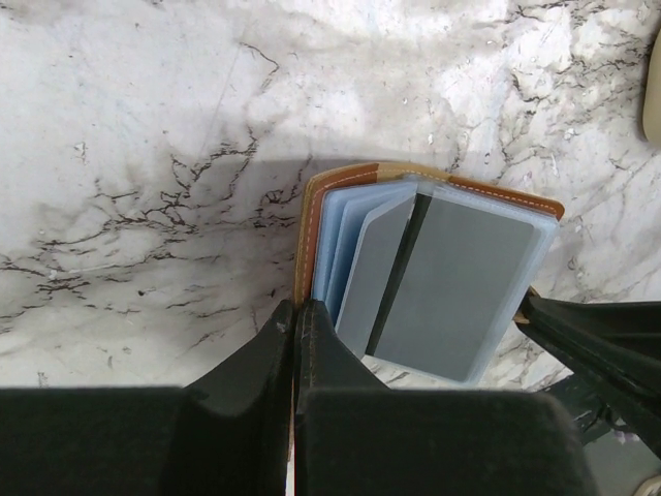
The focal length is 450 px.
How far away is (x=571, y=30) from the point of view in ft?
0.703

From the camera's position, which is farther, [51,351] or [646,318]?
[646,318]

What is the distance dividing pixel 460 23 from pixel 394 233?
0.089 metres

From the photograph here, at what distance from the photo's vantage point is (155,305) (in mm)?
168

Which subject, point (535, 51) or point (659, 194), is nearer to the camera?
point (535, 51)

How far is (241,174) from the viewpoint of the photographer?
0.536ft

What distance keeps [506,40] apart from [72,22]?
0.169 m

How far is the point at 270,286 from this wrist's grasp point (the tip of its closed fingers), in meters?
0.045

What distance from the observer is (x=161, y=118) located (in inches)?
5.59

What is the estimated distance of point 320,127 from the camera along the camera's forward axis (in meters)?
0.171

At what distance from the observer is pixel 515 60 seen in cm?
20.5

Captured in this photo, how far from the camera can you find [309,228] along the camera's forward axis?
0.141m

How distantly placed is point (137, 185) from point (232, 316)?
0.068 m

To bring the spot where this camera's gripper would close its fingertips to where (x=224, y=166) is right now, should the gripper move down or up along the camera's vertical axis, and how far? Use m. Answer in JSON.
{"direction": "up", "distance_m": 0.049}

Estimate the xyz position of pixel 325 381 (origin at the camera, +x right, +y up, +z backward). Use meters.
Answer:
(-0.001, -0.024, -0.080)

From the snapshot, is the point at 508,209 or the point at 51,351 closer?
the point at 51,351

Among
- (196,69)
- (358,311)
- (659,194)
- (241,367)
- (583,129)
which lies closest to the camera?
(241,367)

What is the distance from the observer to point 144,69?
0.439ft

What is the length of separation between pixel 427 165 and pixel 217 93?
101 mm

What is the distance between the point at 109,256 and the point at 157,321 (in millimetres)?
34

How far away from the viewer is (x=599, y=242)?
314 mm

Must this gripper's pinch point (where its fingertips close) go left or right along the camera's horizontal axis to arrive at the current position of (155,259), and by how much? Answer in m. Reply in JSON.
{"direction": "left", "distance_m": 0.053}

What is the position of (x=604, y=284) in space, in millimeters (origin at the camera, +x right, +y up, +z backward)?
(212, -28, -347)

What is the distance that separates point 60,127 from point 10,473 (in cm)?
12.6

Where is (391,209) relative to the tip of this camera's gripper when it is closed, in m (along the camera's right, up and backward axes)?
(0.033, 0.035, -0.019)

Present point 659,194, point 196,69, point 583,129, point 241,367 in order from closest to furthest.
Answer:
point 241,367, point 196,69, point 583,129, point 659,194

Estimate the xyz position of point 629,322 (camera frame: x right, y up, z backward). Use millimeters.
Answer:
(144, -36, -217)
